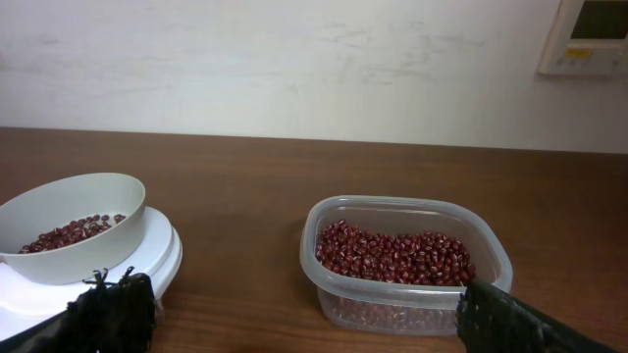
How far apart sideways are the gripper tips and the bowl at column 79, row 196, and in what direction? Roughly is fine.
left: 24 cm

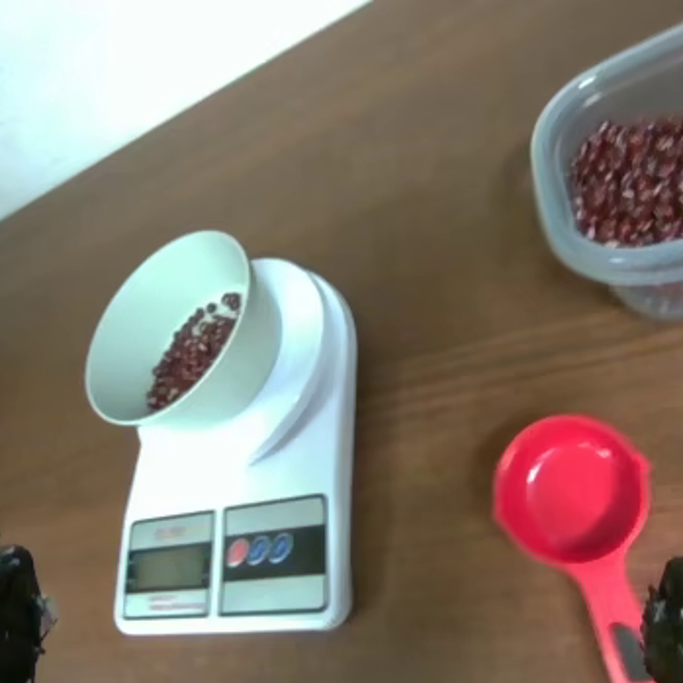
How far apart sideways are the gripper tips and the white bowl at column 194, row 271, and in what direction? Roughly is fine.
left: 10 cm

